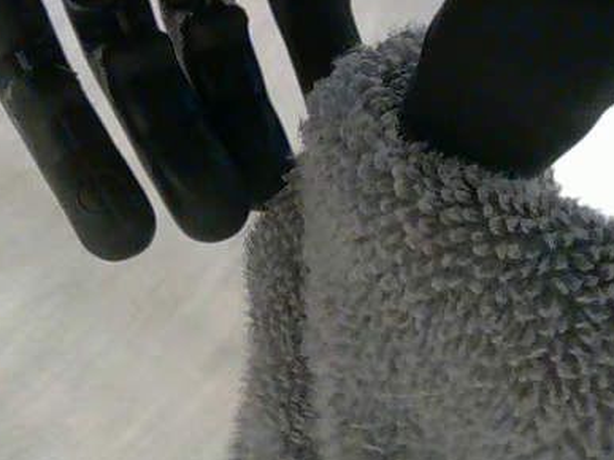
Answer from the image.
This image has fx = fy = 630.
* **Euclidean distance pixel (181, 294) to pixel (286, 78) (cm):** 32.0
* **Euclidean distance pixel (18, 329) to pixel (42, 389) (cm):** 5.5
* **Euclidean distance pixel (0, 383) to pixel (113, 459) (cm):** 11.3
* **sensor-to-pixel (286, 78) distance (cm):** 77.8
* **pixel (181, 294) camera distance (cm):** 60.3
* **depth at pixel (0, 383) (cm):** 49.0
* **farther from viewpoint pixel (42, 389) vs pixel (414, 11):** pixel (414, 11)
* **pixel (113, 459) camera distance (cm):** 51.5
